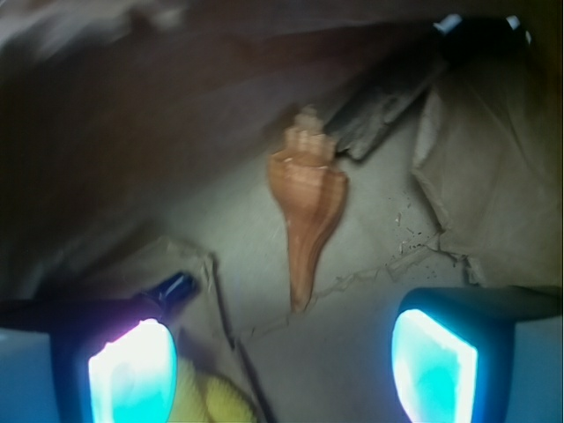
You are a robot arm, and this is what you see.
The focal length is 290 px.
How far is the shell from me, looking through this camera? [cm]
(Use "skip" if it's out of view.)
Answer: roughly 10.9cm
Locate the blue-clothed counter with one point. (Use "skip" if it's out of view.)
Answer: skip
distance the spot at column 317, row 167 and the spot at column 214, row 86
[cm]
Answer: roughly 5.0cm
